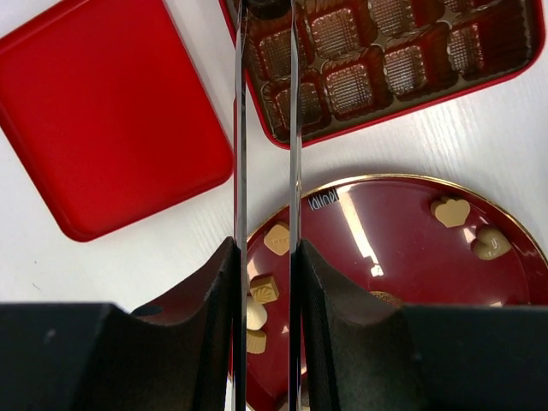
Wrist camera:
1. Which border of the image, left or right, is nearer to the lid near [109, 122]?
Left.
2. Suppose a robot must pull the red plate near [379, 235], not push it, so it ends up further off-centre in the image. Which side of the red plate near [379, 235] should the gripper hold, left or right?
Right.
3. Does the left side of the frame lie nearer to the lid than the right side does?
Yes.
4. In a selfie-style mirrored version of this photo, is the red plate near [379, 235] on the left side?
Yes.
